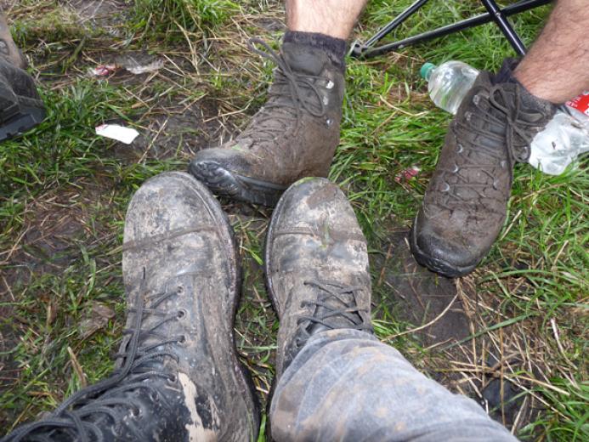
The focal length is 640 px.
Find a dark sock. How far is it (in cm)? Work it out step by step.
Location: (512, 79)
Edges: (501, 67), (557, 105)
Size in the image = sqrt((557 - 501)^2 + (105 - 67)^2) = 68 px
Actual size: about 8.9 cm
Distance = focal length * actual size / size in the image = 640 * 8.9 / 68 = 83.8 cm
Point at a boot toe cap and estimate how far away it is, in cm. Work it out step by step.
Location: (444, 249)
Edges: (411, 235), (476, 264)
Size in the image = sqrt((476 - 411)^2 + (264 - 235)^2) = 71 px
Actual size: about 9.3 cm
Distance = focal length * actual size / size in the image = 640 * 9.3 / 71 = 83.8 cm
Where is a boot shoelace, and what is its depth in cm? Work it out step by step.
Location: (487, 150)
Edges: (451, 209), (518, 90)
Size in the image = sqrt((518 - 451)^2 + (209 - 90)^2) = 137 px
Actual size: about 18.0 cm
Distance = focal length * actual size / size in the image = 640 * 18.0 / 137 = 84.1 cm
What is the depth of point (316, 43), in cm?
83.3
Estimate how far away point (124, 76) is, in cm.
103.0
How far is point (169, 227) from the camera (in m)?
0.81
